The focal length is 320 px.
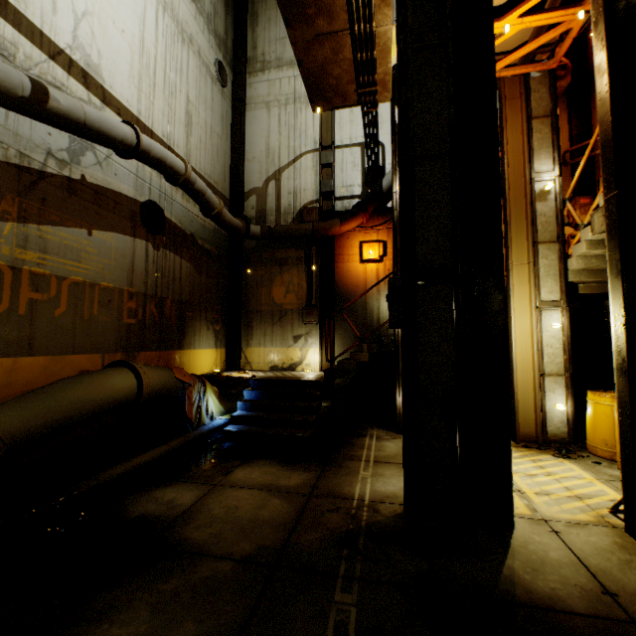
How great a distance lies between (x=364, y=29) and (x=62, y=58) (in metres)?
5.54

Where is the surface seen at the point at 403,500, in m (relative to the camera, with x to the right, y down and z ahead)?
(1.11, 2.36, 4.12)

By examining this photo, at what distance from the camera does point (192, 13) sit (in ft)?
31.5

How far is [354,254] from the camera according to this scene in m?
10.8

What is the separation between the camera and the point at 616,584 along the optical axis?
9.54 feet

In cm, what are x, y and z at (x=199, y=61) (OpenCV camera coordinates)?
(-371, -802, 992)

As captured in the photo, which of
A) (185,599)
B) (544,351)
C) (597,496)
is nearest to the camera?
(185,599)

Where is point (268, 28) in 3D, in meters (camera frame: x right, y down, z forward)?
(-1.88, -11.06, 12.14)

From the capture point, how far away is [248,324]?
1144 cm

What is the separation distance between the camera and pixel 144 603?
2.69m

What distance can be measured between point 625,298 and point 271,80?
13110 millimetres

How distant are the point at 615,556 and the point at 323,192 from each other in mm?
10648

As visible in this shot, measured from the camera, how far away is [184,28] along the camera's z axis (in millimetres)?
9195

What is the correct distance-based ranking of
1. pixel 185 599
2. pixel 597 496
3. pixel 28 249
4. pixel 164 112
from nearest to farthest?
pixel 185 599
pixel 597 496
pixel 28 249
pixel 164 112

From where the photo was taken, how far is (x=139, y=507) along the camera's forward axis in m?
4.24

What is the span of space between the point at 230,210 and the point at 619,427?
460 inches

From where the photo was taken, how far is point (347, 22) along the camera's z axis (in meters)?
5.96

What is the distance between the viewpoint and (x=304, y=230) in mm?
10422

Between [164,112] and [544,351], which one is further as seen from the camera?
[164,112]

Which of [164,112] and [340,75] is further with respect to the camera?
[164,112]

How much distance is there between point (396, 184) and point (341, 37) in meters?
3.17

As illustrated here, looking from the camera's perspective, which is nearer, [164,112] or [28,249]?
[28,249]

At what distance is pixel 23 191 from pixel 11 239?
0.83 m
